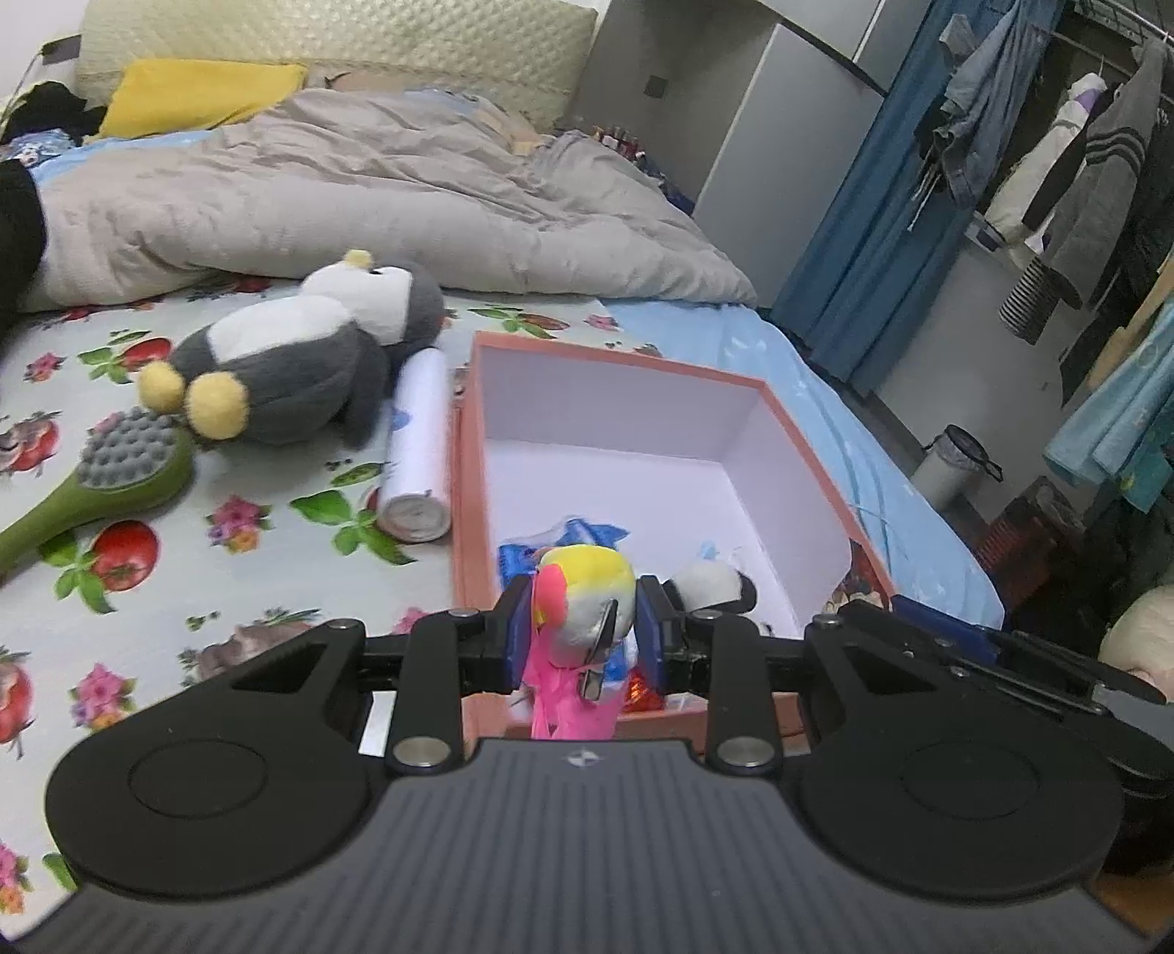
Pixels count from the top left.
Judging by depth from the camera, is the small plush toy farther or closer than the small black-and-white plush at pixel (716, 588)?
closer
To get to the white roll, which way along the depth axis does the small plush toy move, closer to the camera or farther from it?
farther
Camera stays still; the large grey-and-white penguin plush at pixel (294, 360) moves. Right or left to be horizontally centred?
right
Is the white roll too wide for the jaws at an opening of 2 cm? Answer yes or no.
yes
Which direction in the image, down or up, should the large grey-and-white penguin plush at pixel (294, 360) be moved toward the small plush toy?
down
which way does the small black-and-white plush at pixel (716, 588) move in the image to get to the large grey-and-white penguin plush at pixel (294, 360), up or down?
up
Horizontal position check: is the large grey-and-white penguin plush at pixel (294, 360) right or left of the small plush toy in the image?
left
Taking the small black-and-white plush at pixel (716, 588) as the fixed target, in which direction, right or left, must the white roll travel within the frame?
right
